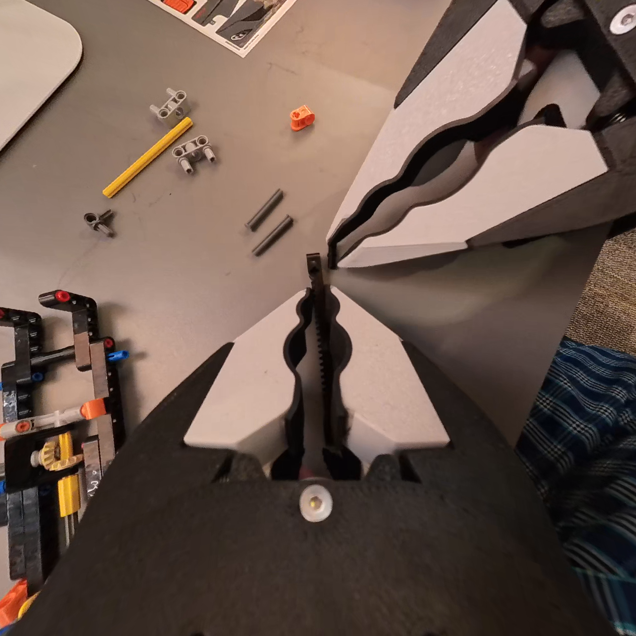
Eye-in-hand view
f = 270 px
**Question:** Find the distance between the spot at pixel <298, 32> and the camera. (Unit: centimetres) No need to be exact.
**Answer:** 19 cm

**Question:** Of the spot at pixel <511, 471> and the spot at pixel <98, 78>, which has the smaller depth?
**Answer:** the spot at pixel <511, 471>

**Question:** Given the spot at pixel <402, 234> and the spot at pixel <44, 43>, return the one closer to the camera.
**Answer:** the spot at pixel <402, 234>

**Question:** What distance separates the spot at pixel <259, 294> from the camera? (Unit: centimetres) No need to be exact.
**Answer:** 16 cm

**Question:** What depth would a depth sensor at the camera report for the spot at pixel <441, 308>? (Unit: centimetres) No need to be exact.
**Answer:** 15 cm

